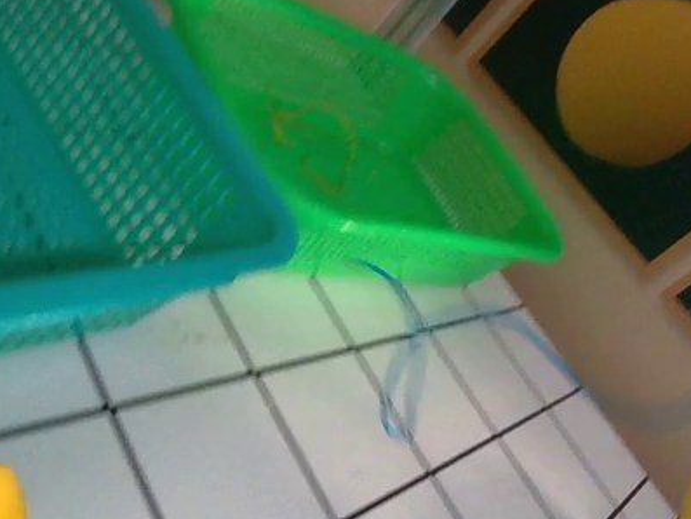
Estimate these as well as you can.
What distance is the spot at pixel <390, 498> from the camera at? (in cm)
Answer: 42.7 cm
What distance is the spot at pixel <143, 384> from the camera at? (in cm)
Answer: 36.3 cm
What distance is the spot at pixel <552, 450> from the camera at? (in cm)
Answer: 58.1 cm
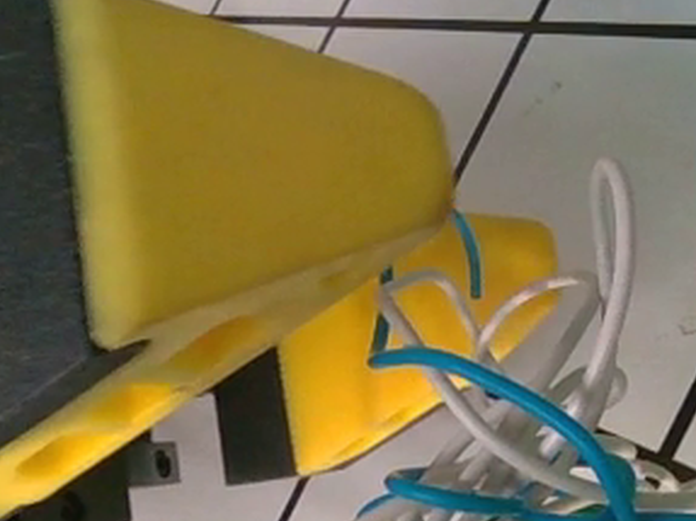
What distance is the spot at pixel <585, 250> from the camera at? (in cm)
Answer: 23.3 cm
What distance is the spot at pixel <529, 243> from the camera at? (in cm)
Answer: 17.4 cm
What distance is the spot at pixel <352, 18> from the camera at? (in cm)
Answer: 35.5 cm
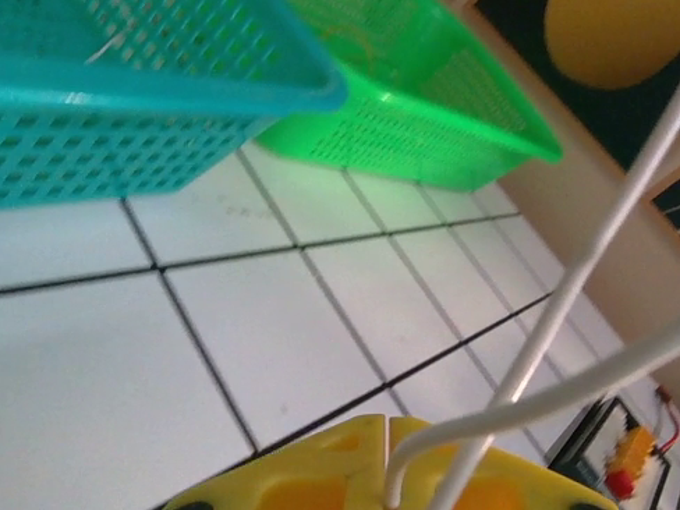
What distance is the spot at pixel <555, 277> from the camera at? (in cm)
Answer: 59.0 cm
What distance is the spot at pixel <356, 442> from the camera at? (in cm)
Answer: 8.2 cm
What distance is the spot at pixel <211, 21> from the camera at? (in cm)
Answer: 30.0 cm
